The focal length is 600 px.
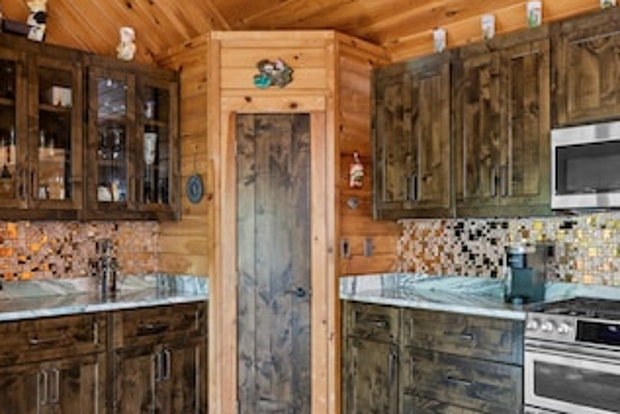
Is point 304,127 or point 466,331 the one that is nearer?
point 466,331

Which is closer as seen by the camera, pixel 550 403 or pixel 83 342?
pixel 550 403

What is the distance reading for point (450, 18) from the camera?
3.77 m

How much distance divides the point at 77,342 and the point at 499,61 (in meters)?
2.79

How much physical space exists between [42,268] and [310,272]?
168cm

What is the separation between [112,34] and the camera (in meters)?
4.20

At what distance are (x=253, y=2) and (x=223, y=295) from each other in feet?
6.60

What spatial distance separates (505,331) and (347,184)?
1.39 meters

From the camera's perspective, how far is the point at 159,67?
4.23 metres

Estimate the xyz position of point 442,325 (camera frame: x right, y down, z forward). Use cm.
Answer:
(73, 65, 329)

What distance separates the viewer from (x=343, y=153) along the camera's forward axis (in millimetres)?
3882

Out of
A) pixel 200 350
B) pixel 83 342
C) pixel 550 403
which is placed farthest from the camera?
pixel 200 350

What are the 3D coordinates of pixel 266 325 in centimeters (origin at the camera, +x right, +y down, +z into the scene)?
(-28, 76, 382)

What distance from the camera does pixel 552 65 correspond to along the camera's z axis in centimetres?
317

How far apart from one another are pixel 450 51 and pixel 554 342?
1.79 metres

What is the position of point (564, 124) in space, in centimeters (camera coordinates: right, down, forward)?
(130, -42, 310)

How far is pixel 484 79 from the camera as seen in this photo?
3462 mm

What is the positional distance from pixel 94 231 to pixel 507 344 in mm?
2716

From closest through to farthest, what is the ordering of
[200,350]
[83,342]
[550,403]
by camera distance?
[550,403] → [83,342] → [200,350]

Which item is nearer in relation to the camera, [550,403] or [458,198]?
[550,403]

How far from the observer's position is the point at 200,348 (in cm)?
386

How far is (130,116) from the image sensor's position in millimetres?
3970

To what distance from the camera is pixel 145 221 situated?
4294mm
